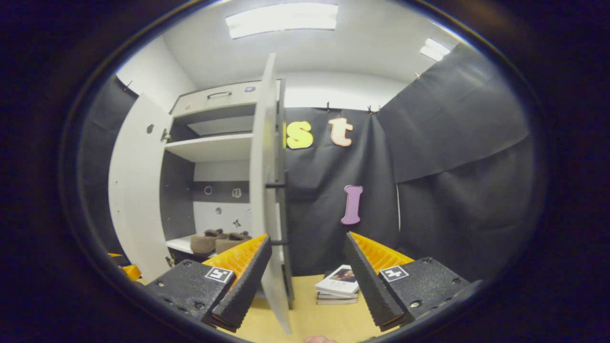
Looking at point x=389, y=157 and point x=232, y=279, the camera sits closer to point x=232, y=279.
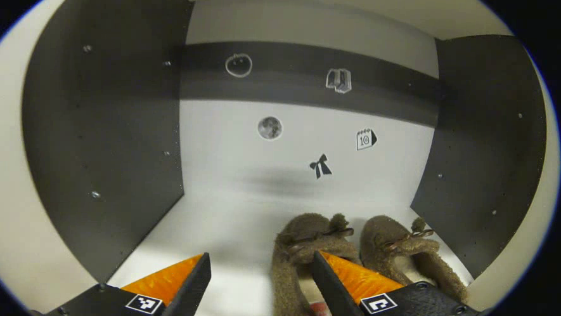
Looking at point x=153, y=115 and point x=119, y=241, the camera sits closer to point x=119, y=241.
